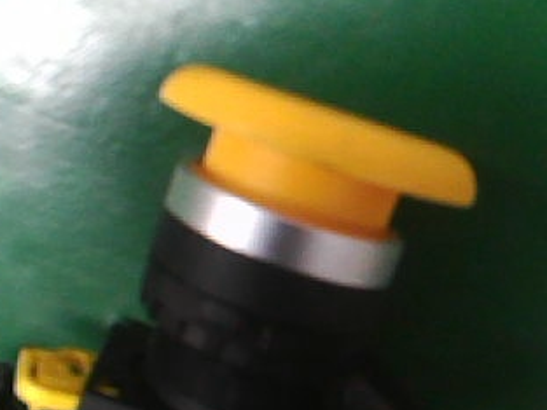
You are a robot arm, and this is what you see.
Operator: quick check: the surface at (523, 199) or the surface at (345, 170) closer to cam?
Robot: surface at (345, 170)
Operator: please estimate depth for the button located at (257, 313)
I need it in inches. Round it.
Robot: 4
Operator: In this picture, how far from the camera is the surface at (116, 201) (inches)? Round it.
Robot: 5
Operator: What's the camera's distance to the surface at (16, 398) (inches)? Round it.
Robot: 5
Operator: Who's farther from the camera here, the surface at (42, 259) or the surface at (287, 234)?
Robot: surface at (42, 259)
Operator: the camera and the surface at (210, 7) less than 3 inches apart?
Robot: No.
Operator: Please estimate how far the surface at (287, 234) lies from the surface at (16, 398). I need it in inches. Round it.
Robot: 2
